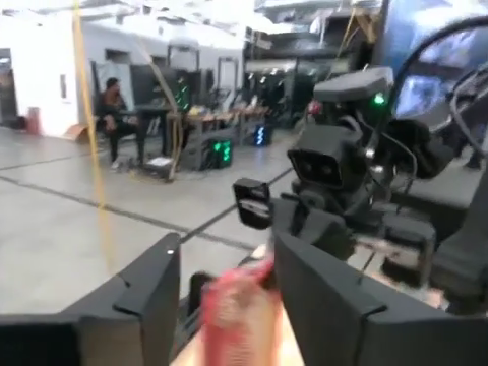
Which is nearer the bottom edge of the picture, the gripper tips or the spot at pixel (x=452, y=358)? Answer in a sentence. The spot at pixel (x=452, y=358) is closer to the bottom edge than the gripper tips.
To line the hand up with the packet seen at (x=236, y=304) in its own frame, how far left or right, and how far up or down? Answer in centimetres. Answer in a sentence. To line the gripper up with the packet seen at (x=236, y=304) in its own frame, it should move 2.1 cm to the right and 11.6 cm down.
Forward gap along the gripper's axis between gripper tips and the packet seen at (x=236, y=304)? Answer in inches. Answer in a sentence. Along the gripper's pointing direction, the packet seen at (x=236, y=304) lies ahead of the fingertips by 4.3 in.
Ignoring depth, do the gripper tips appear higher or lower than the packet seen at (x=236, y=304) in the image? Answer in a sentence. In the image, the gripper tips appear higher than the packet seen at (x=236, y=304).
